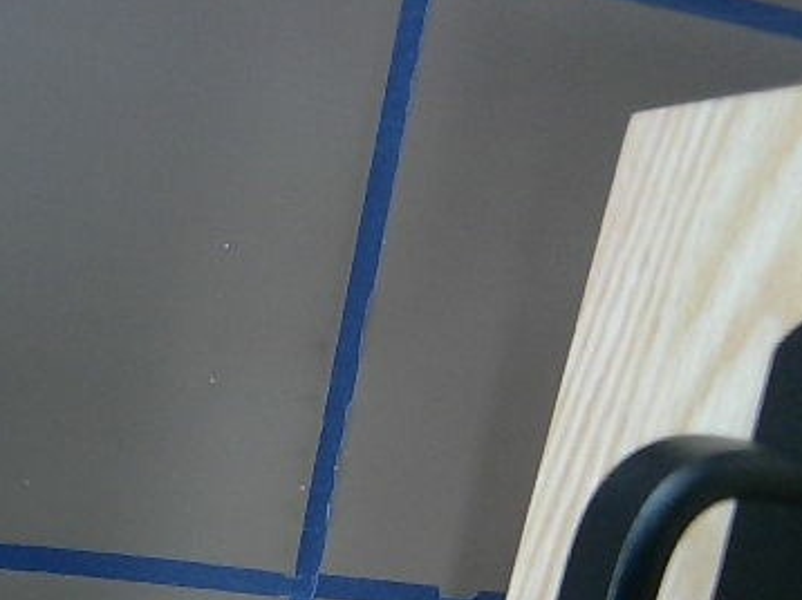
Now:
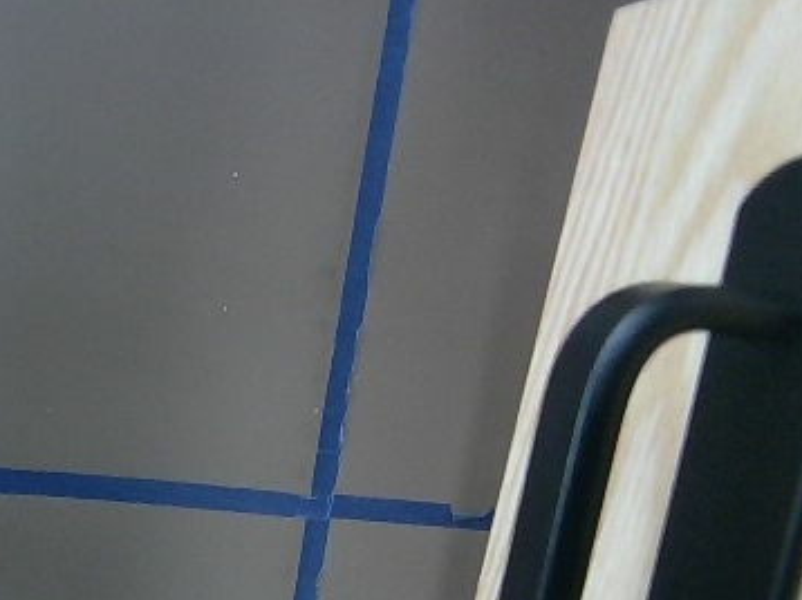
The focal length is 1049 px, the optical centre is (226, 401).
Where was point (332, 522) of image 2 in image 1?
out of view
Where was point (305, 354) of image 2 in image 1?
[294, 430]
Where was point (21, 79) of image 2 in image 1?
[8, 143]
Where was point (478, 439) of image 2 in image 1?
[469, 521]
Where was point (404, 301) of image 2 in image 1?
[396, 377]
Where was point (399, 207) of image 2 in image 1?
[393, 282]
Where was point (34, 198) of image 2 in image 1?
[18, 264]
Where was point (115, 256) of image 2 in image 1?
[100, 325]
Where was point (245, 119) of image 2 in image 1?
[237, 189]
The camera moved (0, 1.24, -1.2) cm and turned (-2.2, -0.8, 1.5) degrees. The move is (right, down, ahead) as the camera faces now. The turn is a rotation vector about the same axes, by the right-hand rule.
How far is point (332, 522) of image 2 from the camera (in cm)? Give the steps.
Match in image 1: out of view, so can't triangulate
Depth by eye ≈ 40.5 cm
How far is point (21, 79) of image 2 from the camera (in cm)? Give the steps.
Match in image 1: (8, 143)
Lens distortion: small
With the camera's turn undone = (8, 143) rotated by (2.2, 0.8, -1.5) degrees = (14, 106)
Parallax in y = 106 − 79 = 27 px
Pixels from centre = 106 − 401 = -295 px
Depth = (focal length × move down − pixels from centre × move ahead) ÷ parallax = (1049 × 1.24 − (-295) × (-1.2)) ÷ 27 = (1300.76 − 354) ÷ 27 = 946.76 ÷ 27 = 35.1 cm
